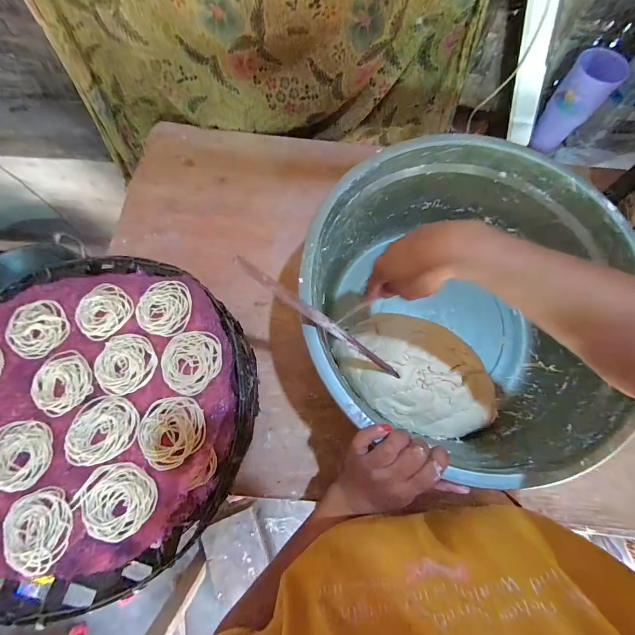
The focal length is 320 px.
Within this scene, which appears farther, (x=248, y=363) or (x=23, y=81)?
(x=23, y=81)

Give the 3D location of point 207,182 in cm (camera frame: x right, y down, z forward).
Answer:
(-20.4, -25.0, 60.1)

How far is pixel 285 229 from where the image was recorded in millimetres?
584

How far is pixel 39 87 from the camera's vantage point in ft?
2.630

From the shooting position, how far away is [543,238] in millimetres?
474

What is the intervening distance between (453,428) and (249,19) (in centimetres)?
68.8

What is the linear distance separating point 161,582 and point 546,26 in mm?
1868

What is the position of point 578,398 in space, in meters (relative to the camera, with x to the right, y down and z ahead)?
(0.320, 0.099, 0.397)

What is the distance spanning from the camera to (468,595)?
230 millimetres

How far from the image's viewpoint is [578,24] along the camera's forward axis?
1.943ft

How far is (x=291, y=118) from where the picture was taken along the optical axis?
65.6cm

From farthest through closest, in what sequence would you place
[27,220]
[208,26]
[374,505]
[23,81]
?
1. [27,220]
2. [23,81]
3. [208,26]
4. [374,505]

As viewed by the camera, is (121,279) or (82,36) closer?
(121,279)

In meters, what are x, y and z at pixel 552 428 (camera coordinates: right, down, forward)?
(0.280, 0.132, 0.385)

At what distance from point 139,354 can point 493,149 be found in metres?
0.530

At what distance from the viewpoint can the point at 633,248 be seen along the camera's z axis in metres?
0.388

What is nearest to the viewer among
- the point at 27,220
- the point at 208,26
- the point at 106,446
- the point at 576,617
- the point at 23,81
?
the point at 576,617

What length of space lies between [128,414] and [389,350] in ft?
1.068

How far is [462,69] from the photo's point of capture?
0.590 metres

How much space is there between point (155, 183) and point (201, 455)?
494 mm

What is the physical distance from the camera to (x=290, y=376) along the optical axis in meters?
0.495

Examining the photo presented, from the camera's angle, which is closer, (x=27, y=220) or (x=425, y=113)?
(x=425, y=113)

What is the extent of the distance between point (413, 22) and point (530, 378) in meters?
0.579
